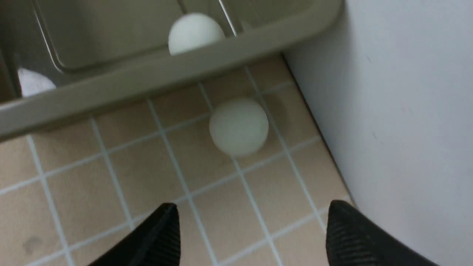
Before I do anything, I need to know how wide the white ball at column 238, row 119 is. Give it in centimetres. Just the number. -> 4.1
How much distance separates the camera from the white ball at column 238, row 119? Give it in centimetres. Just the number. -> 23.2
